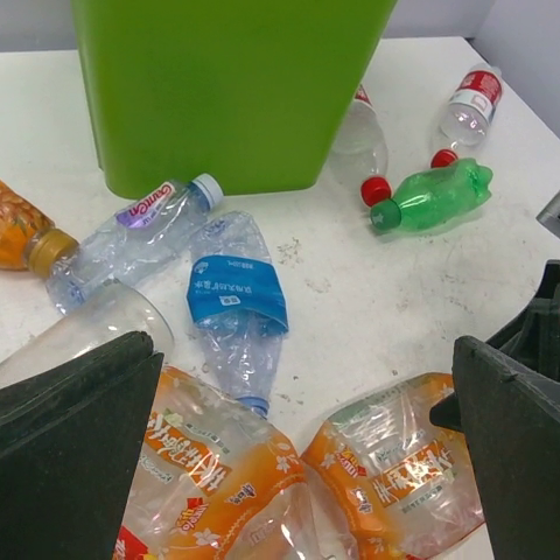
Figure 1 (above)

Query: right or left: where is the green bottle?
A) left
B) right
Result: B
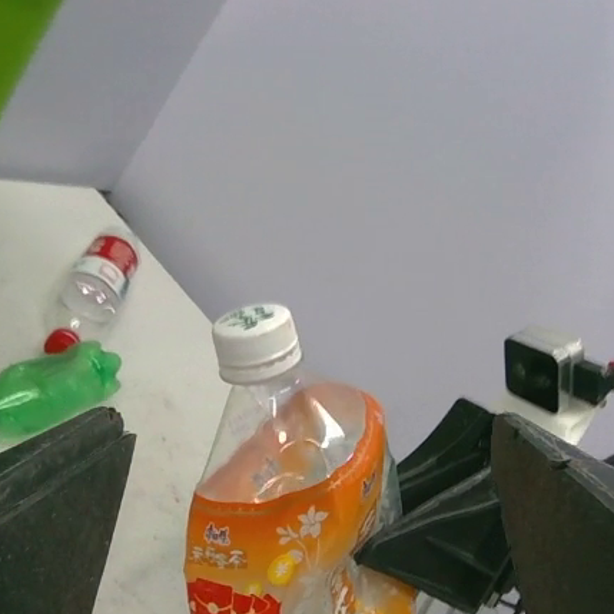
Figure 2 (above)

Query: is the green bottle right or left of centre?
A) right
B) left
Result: B
